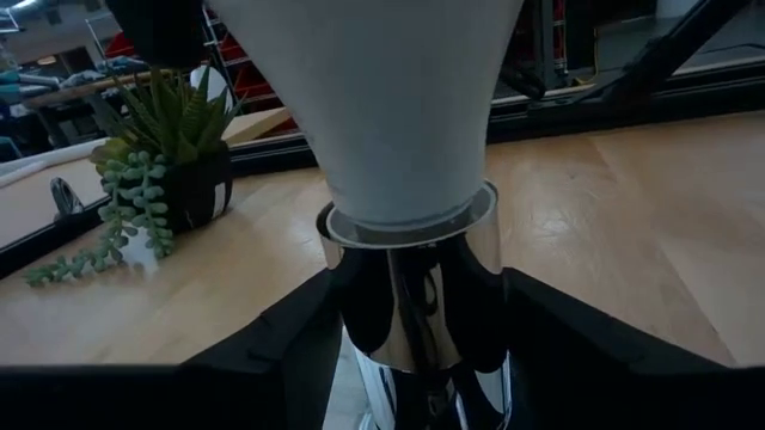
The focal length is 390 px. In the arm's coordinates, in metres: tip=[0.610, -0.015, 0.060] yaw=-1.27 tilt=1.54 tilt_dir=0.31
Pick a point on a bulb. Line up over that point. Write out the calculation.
Bulb: at (383, 108)
Going straight down, the gripper lands at: (443, 407)
Gap right in the picture ~ 0.000 m
Gap up in the picture ~ -0.030 m, ignoring height (the point only appears above the landing spot because of the viewpoint)
Picture right, in the arm's axes = (cos(yaw), sin(yaw)) = (cos(-1.27), sin(-1.27)) = (0.296, -0.955)
Picture up, in the arm's axes = (-sin(yaw), cos(yaw)) = (0.955, 0.296)
Move = gap right * picture right + gap up * picture up = 0.000 * (0.296, -0.955) + (-0.030) * (0.955, 0.296) = (-0.029, -0.009) m
Target = tip + move = (0.610, -0.015) + (-0.029, -0.009) = (0.581, -0.024) m
Distance to move = sqrt((-0.029)**2 + (-0.009)**2) = 0.030 m
Lined up before the move (within 0.02 m)? 0.030 >= 0.02, so no
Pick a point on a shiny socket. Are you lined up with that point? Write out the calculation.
Shiny socket: at (417, 298)
Going straight down, the gripper lands at: (443, 407)
Gap right in the picture ~ 0.000 m
Gap up in the picture ~ -0.028 m, ignoring height (the point only appears above the landing spot because of the viewpoint)
Picture right, in the arm's axes = (cos(yaw), sin(yaw)) = (cos(-1.27), sin(-1.27)) = (0.296, -0.955)
Picture up, in the arm's axes = (-sin(yaw), cos(yaw)) = (0.955, 0.296)
Move = gap right * picture right + gap up * picture up = 0.000 * (0.296, -0.955) + (-0.028) * (0.955, 0.296) = (-0.027, -0.008) m
Target = tip + move = (0.610, -0.015) + (-0.027, -0.008) = (0.583, -0.023) m
Distance to move = sqrt((-0.027)**2 + (-0.008)**2) = 0.028 m
Lined up (within 0.02 m)? 0.028 >= 0.02, so no
